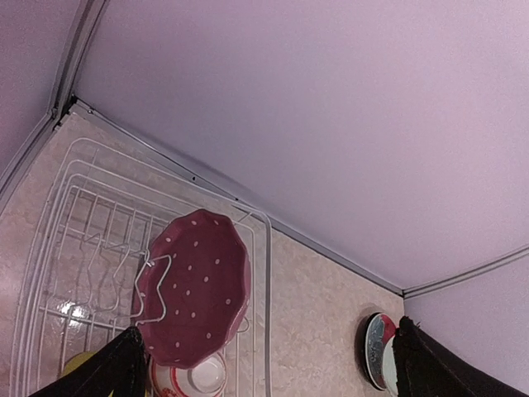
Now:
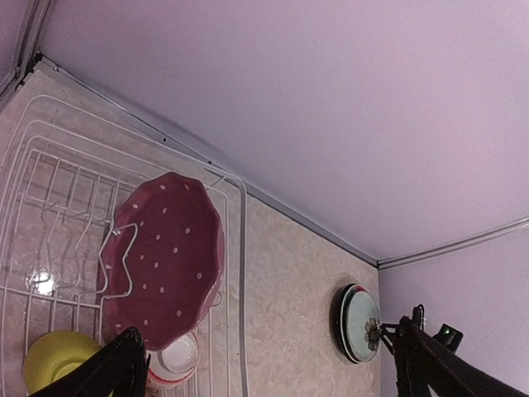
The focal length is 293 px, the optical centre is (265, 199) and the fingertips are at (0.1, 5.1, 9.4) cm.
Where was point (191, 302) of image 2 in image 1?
[220, 325]
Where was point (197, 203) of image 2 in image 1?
[226, 237]
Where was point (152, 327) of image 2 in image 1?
[183, 348]
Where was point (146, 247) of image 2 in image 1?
[179, 277]
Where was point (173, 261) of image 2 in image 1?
[203, 289]
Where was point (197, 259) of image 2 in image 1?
[225, 287]
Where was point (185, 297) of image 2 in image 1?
[214, 321]
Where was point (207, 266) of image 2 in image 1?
[234, 293]
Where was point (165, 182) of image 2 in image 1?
[196, 218]
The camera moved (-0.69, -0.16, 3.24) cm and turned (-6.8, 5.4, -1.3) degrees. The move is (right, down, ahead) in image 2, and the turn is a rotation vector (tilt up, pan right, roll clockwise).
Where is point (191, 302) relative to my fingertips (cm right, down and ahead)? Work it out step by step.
Same point in image 1: (220, 325)
Lens distortion: too large to triangulate
Estimated depth ≈ 25.6 cm
Right of the camera ≈ -6.9 cm
Down from the camera ≈ 9.6 cm
From the fingertips = (right, down, depth) - fingertips = (-6.9, 9.6, 25.6) - (0.1, 5.1, 9.4) = (-7.0, 4.5, 16.2) cm
Would closing now pinch that exact spot? no
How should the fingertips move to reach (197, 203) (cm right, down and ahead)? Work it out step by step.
Same point in image 1: (226, 237)
Lens distortion: small
With the camera's turn undone = (226, 237) rotated by (6.8, -5.4, 1.3) degrees = (197, 201)
Parallax in y = 201 - 203 = -2 px, too small to triangulate
Estimated depth ≈ 29.3 cm
Right of the camera = (x - centre x) · depth / focal length = (197 - 265) · 29.3 / 293 = -6.8 cm
Down from the camera = (y - centre y) · depth / focal length = (203 - 199) · 29.3 / 293 = 0.4 cm
From the fingertips = (right, down, depth) - fingertips = (-6.8, 0.4, 29.3) - (0.1, 5.1, 9.4) = (-6.9, -4.7, 19.9) cm
Would closing now pinch that exact spot? no
